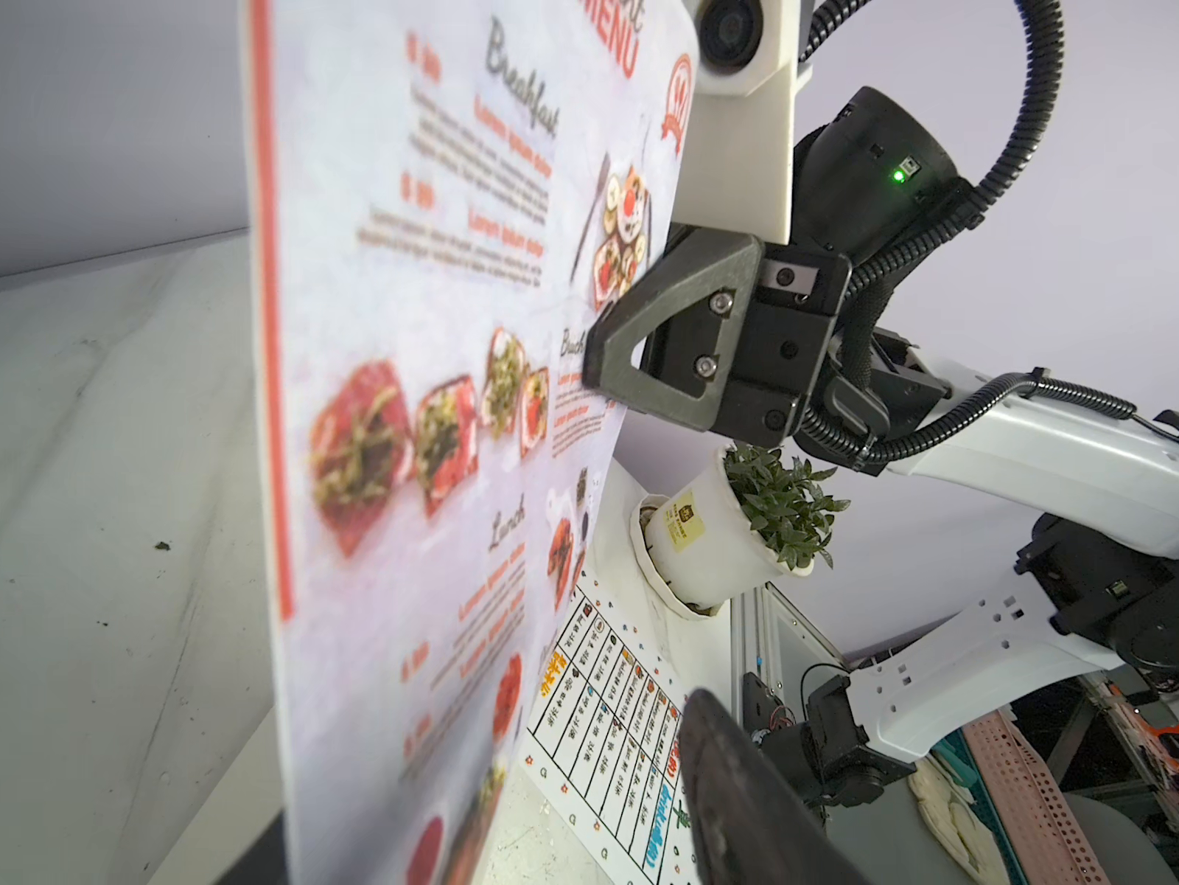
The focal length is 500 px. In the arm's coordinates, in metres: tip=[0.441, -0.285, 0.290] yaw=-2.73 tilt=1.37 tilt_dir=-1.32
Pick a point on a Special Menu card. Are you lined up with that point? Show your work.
Special Menu card: pixel (429, 460)
Going straight down, the gripper lands: below the picture
Offset right in the picture ~ -0.047 m
Offset up in the picture ~ 0.008 m
Picture right, in the arm's axes = (cos(yaw), sin(yaw)) = (cos(-2.73), sin(-2.73)) = (-0.916, -0.400)
Picture up, in the arm's axes = (-sin(yaw), cos(yaw)) = (0.400, -0.916)
Move = offset right * picture right + offset up * picture up = -0.047 * (-0.916, -0.400) + 0.008 * (0.400, -0.916) = (0.046, 0.011) m
Goal = tip + move = (0.441, -0.285) + (0.046, 0.011) = (0.487, -0.274) m
Length of the move = sqrt(0.046**2 + 0.011**2) = 0.047 m
Lined up (within 0.02 m)? 0.047 >= 0.02, so no
